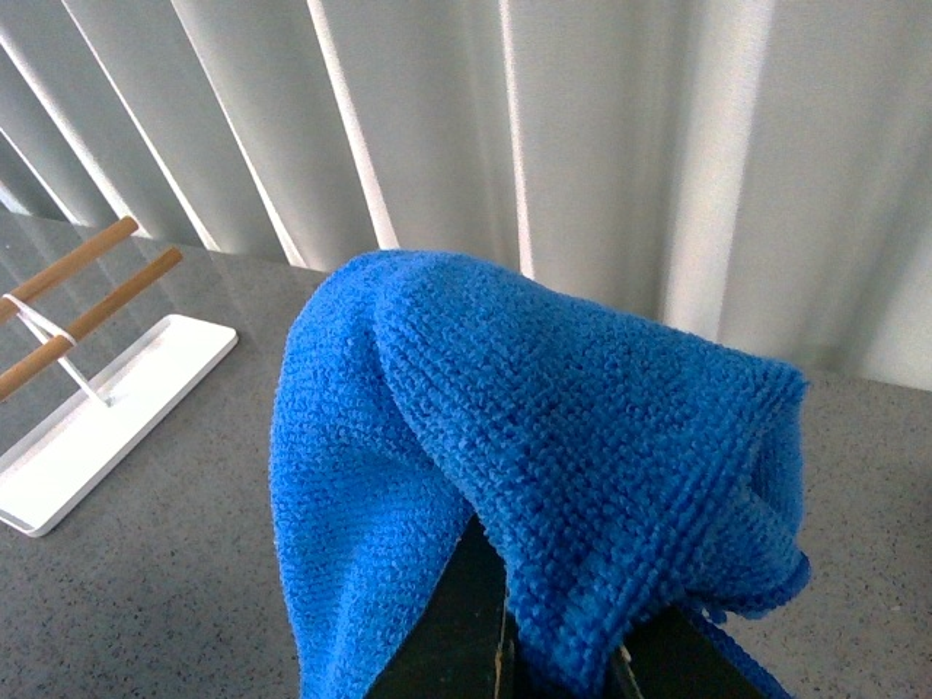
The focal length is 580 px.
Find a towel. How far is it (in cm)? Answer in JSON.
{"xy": [539, 439], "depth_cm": 7.1}
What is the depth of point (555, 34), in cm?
38.6
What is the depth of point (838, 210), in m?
0.402
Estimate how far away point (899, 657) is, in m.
0.313
